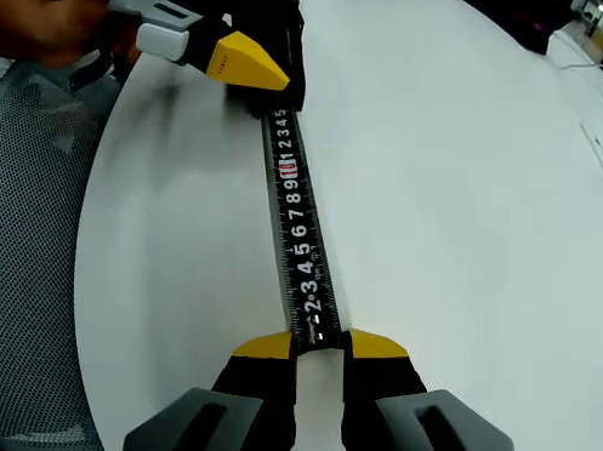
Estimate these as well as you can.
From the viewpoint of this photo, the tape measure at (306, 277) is 115 millimeters away.
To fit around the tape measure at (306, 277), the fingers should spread 23 millimeters.
